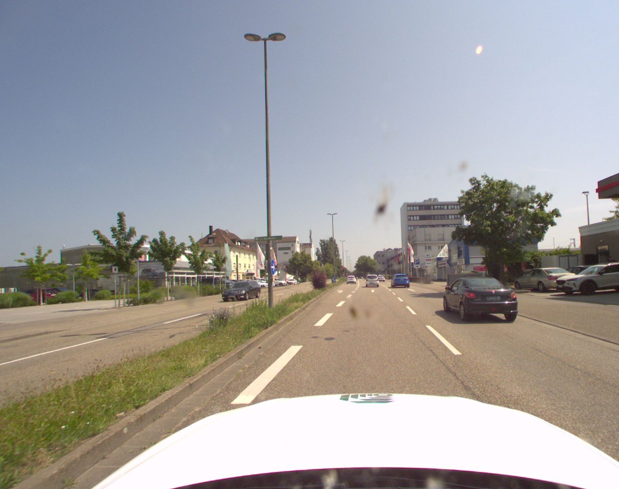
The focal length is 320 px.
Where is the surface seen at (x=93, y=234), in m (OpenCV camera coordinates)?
(-12.55, -0.44, 21.84)

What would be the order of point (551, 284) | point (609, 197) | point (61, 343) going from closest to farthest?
point (61, 343) → point (609, 197) → point (551, 284)

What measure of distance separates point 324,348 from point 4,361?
24.7 feet

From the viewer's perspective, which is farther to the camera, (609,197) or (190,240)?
(190,240)

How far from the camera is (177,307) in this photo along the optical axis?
75.5 feet

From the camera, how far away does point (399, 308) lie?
14.2m

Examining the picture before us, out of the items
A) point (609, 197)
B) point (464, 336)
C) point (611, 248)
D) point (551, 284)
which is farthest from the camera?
point (611, 248)

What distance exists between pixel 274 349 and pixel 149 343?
4300 mm

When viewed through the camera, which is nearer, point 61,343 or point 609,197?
point 61,343

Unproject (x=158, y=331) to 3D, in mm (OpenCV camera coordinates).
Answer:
(-5028, 2996, 11930)

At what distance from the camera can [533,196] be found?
20.5m

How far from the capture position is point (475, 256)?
47.2 m

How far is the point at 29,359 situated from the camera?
848 cm

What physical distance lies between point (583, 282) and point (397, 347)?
44.9 ft

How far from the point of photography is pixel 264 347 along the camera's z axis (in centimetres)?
736

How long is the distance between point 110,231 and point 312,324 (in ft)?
56.2

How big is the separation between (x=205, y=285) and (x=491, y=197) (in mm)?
31468

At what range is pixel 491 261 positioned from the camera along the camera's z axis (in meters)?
21.0

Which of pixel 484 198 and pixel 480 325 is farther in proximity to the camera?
pixel 484 198

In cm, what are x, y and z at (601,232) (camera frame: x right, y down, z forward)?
(2122, -97, 2053)

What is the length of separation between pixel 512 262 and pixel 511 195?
4.47 metres

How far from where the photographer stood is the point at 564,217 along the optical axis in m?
19.4

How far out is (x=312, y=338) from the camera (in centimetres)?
819
